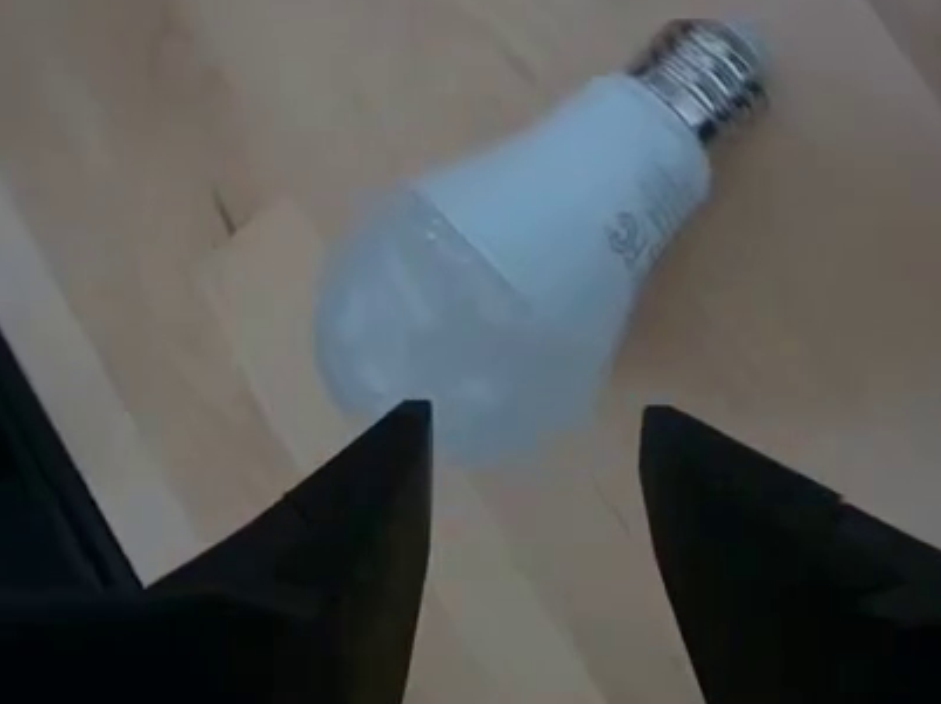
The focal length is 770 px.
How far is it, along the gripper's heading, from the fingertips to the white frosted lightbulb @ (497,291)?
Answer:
I'd say 1.9 cm.
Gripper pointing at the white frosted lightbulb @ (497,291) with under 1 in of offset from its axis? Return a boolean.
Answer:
true
